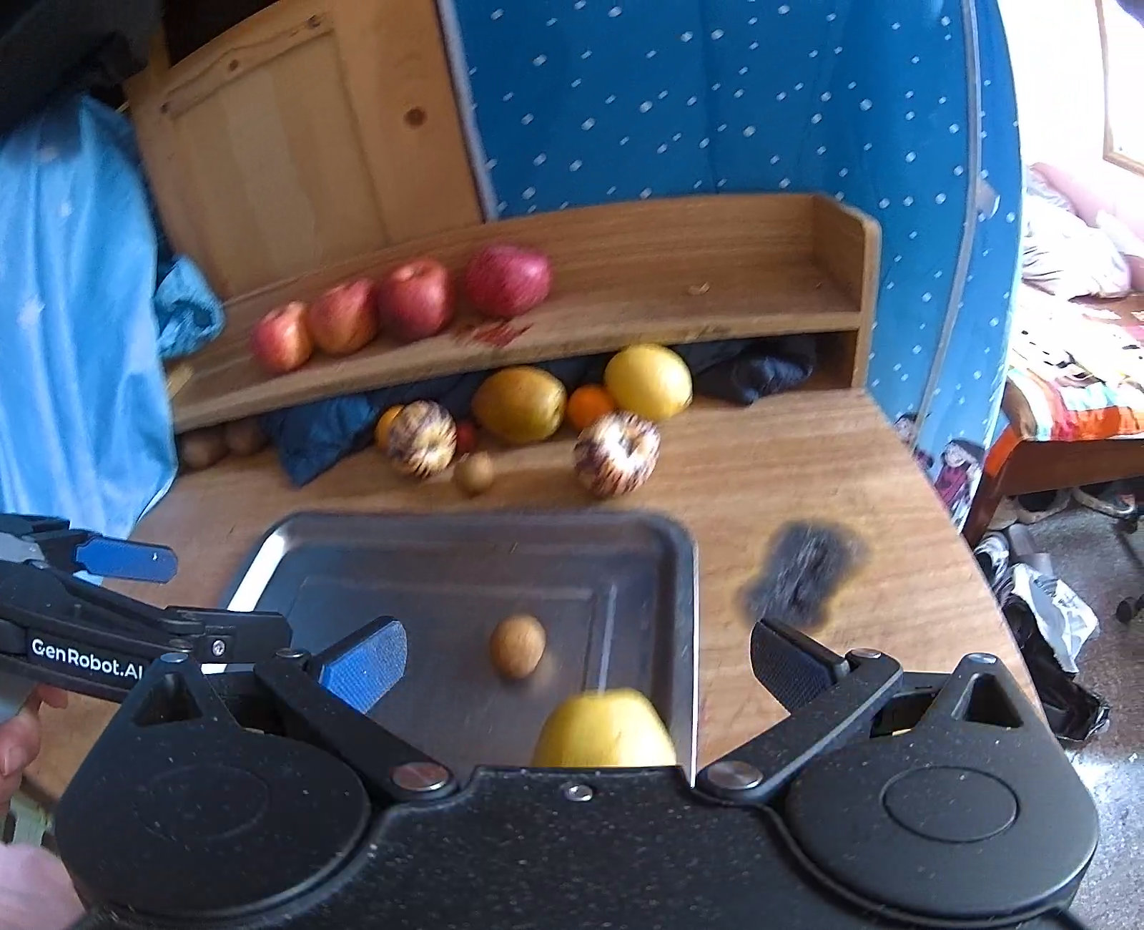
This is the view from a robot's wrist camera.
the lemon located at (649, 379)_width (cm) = 5.6
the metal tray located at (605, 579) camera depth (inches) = 11.6
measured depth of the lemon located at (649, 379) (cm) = 36.7
